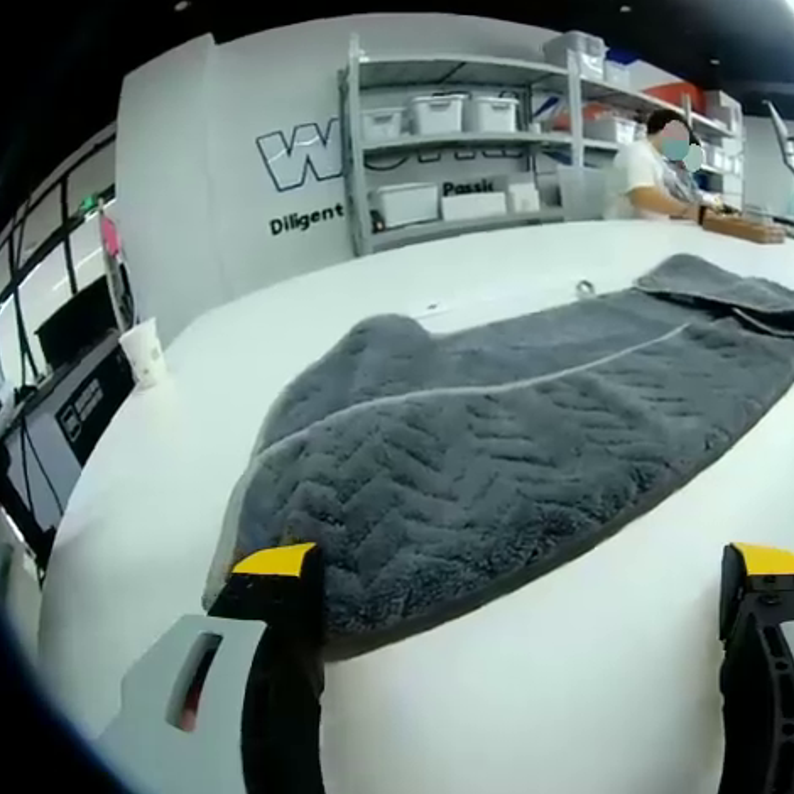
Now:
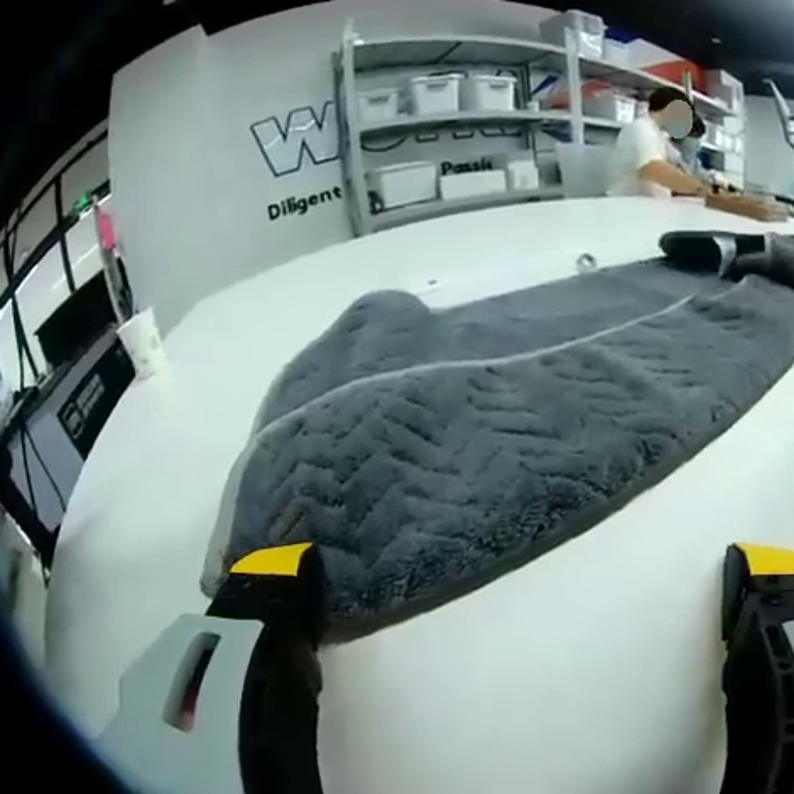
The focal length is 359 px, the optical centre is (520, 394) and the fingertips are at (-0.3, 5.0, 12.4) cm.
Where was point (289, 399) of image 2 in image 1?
[291, 420]
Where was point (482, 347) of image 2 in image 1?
[480, 374]
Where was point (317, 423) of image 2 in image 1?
[319, 445]
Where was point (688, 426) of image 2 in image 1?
[681, 456]
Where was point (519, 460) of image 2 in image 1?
[516, 486]
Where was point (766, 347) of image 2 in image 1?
[760, 374]
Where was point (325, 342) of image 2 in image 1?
[326, 364]
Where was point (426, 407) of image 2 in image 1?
[427, 433]
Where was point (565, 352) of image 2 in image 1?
[562, 380]
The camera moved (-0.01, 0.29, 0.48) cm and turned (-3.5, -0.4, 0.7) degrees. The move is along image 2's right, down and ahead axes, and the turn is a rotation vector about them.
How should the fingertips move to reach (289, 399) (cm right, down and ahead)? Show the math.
Match in image 1: (291, 420)
Lens distortion: too large to triangulate
Estimated depth ≈ 19.6 cm
Right of the camera ≈ -14.8 cm
Down from the camera ≈ 0.3 cm
From the fingertips = (right, down, depth) - fingertips = (-14.8, 0.3, 19.6) - (-0.3, 5.0, 12.4) = (-14.5, -4.7, 7.2) cm
If I closed now, would that point be between the fingertips? no
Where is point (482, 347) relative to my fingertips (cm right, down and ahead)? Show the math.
Match in image 1: (480, 374)
Lens distortion: small
With the camera's turn undone = (480, 374) rotated by (3.5, 0.4, -0.7) degrees = (482, 352)
Parallax in y = 352 - 347 = 5 px, too small to triangulate
Estimated depth ≈ 23.5 cm
Right of the camera = (x - centre x) * depth / focal length = (482 - 520) * 23.5 / 359 = -2.5 cm
Down from the camera = (y - centre y) * depth / focal length = (347 - 394) * 23.5 / 359 = -3.1 cm
From the fingertips = (right, down, depth) - fingertips = (-2.5, -3.1, 23.5) - (-0.3, 5.0, 12.4) = (-2.2, -8.1, 11.1) cm
If I closed now, would that point be between the fingertips? no
